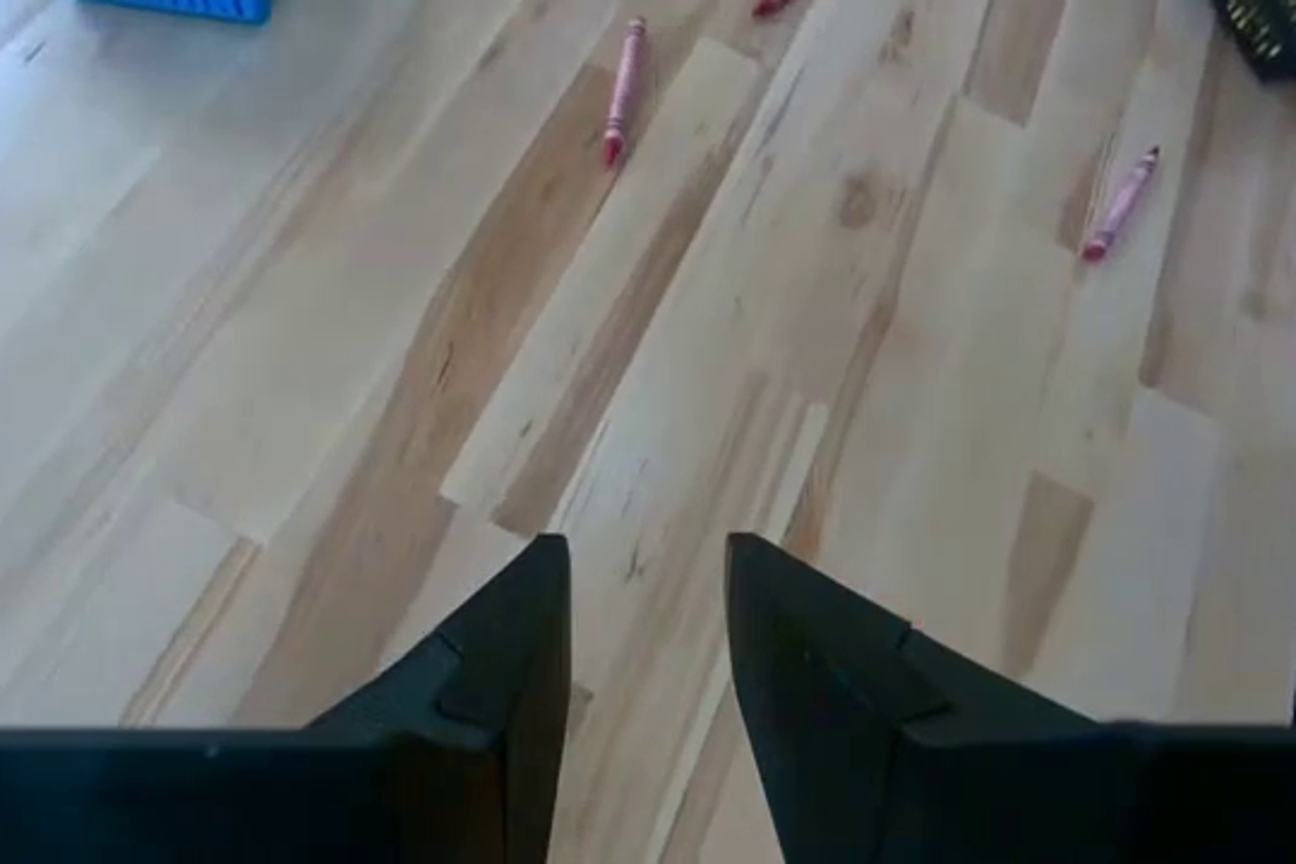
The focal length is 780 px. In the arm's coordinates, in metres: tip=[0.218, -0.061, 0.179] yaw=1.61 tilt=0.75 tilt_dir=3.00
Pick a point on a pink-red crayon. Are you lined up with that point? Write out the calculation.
Pink-red crayon: pixel (1136, 183)
Going straight down, the gripper lands at: (529, 682)
Error right in the picture ≈ 0.317 m
Error up in the picture ≈ 0.255 m
Picture right, in the arm's axes = (cos(yaw), sin(yaw)) = (cos(1.61), sin(1.61)) = (-0.039, 0.999)
Picture up, in the arm's axes = (-sin(yaw), cos(yaw)) = (-0.999, -0.039)
Move = error right · picture right + error up · picture up = 0.317 · (-0.039, 0.999) + 0.255 · (-0.999, -0.039) = (-0.267, 0.307) m
Goal = tip + move = (0.218, -0.061) + (-0.267, 0.307) = (-0.049, 0.246) m
Length of the move = √((-0.267)² + 0.307²) = 0.407 m
Lined up (within 0.02 m)? 0.407 ≥ 0.02, so no
